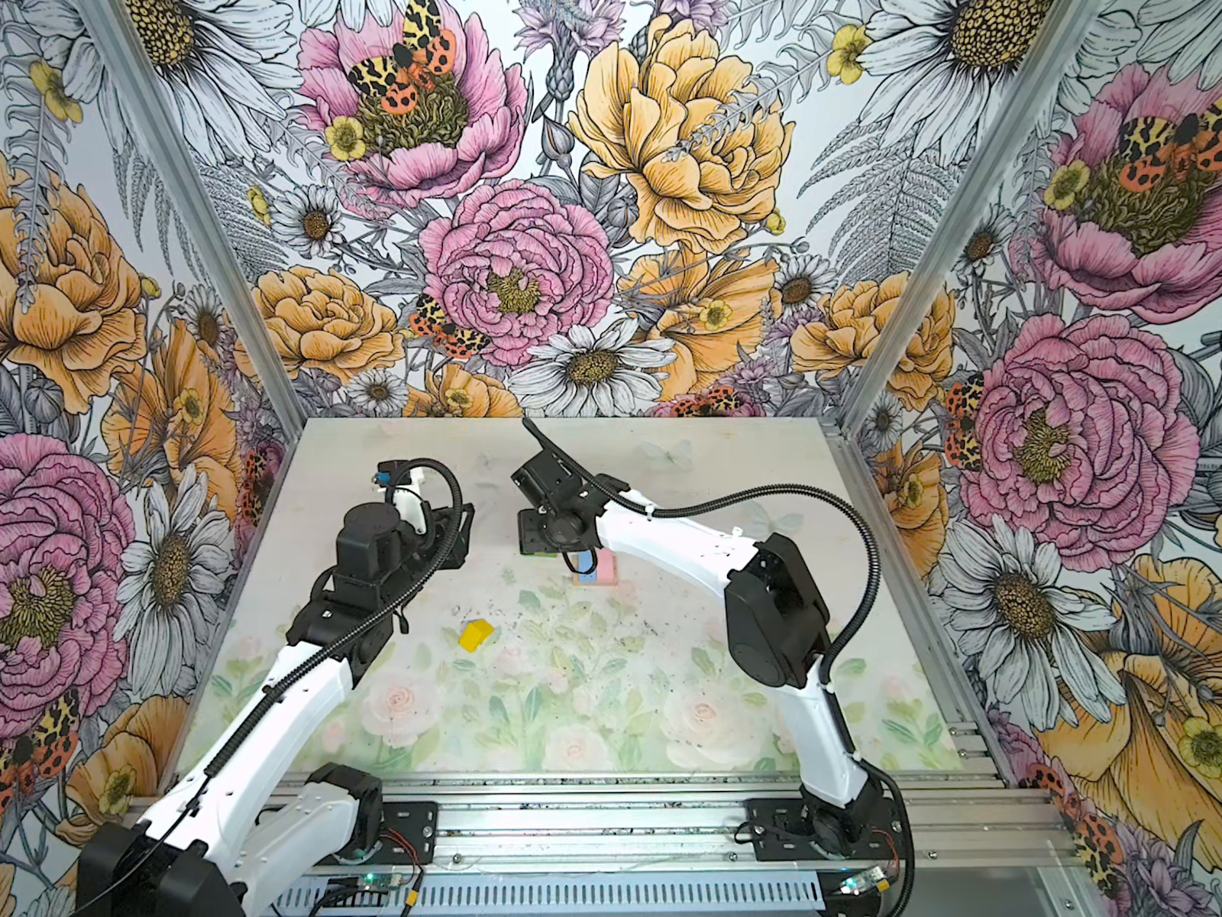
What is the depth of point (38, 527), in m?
0.634
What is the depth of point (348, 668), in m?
0.543
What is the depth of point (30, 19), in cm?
62.2
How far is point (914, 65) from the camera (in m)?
0.788
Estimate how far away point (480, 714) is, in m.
0.849
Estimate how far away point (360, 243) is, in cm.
96.0
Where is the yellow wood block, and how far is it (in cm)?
(479, 631), 91.9 cm
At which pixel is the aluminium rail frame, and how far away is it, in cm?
(547, 819), 78.8 cm
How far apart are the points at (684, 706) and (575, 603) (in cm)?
23.0
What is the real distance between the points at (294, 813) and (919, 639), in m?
0.936
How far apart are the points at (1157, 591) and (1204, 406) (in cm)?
20.8
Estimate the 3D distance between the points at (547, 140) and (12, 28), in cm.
60.9
